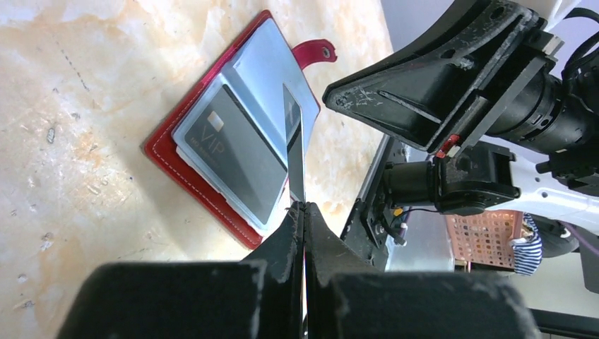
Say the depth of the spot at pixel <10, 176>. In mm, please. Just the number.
113
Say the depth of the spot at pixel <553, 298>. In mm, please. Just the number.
3845
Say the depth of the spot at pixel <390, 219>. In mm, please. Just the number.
431
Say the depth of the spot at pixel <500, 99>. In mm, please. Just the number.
192
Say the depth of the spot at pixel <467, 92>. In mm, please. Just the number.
195
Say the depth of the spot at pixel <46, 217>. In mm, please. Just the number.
121
